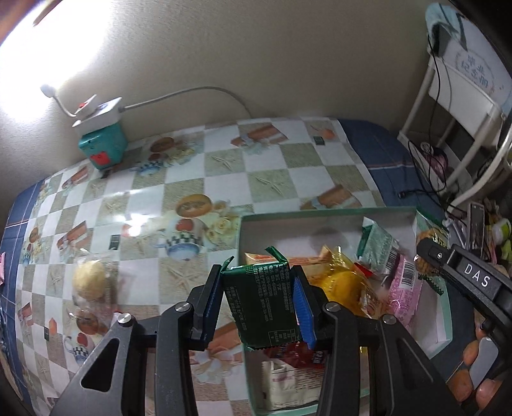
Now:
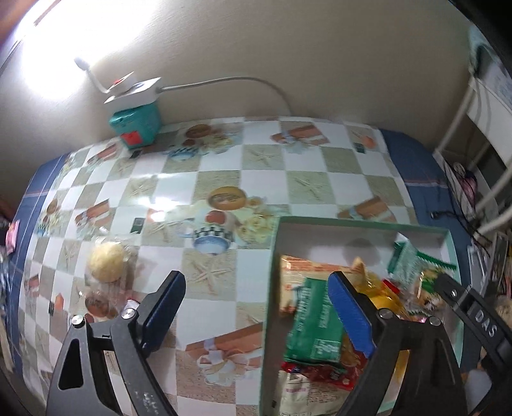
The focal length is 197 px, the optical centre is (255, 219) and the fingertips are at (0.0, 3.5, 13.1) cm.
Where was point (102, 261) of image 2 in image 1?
[86, 280]
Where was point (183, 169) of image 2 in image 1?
[151, 183]
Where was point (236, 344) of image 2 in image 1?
[219, 342]
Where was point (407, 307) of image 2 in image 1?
[382, 287]
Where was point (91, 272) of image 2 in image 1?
[77, 292]
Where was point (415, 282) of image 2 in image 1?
[387, 262]
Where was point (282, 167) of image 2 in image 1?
[243, 169]
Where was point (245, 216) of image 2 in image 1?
[212, 221]
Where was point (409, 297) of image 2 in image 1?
[383, 277]
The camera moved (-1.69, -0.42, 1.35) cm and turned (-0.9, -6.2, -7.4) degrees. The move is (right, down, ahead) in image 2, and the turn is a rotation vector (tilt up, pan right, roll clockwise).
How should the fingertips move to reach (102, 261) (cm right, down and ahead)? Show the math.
Same point in image 1: (86, 280)
Lens distortion: too large to triangulate
Depth by eye ≈ 18.0 cm
Right of the camera ≈ -18.4 cm
Down from the camera ≈ 5.1 cm
Offset = (right, down, depth) − fingertips = (-18.4, 5.1, 18.0) − (0.0, 3.5, 13.1) = (-18.4, 1.6, 4.9) cm
Would closing now pinch that exact spot? no
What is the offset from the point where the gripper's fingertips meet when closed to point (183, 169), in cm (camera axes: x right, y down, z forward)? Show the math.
Same point in image 1: (151, 183)
Lens distortion: too large to triangulate
Depth by eye ≈ 29.6 cm
Right of the camera ≈ -11.6 cm
Down from the camera ≈ -8.2 cm
Offset = (right, down, depth) − fingertips = (-11.6, -8.2, 29.6) − (0.0, 3.5, 13.1) = (-11.6, -11.7, 16.5) cm
Would closing now pinch that exact spot? no
